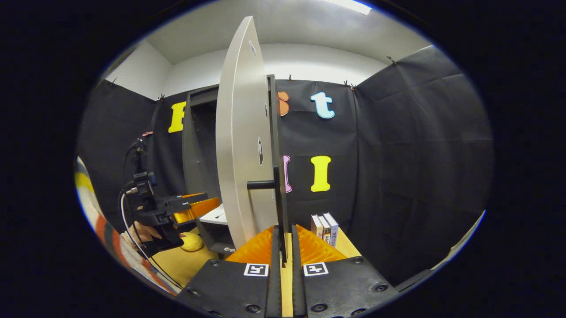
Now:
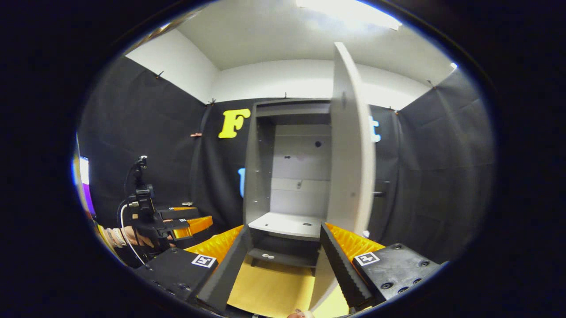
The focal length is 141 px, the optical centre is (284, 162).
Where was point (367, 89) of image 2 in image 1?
[318, 68]
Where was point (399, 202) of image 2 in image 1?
[362, 179]
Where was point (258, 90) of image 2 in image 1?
[205, 79]
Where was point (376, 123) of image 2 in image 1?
[329, 100]
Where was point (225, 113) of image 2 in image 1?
[173, 106]
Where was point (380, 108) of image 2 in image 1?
[334, 85]
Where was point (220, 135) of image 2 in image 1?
[169, 130]
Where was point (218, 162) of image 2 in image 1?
[171, 158]
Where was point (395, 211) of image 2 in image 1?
[359, 188]
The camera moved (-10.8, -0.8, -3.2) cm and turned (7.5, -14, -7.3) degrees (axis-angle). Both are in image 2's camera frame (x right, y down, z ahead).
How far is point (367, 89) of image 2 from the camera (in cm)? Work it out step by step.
Match in image 1: (318, 68)
Lens distortion: too large to triangulate
Depth by eye ≈ 113.4 cm
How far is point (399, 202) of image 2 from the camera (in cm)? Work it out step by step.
Match in image 1: (362, 179)
Lens distortion: too large to triangulate
Depth by eye ≈ 73.3 cm
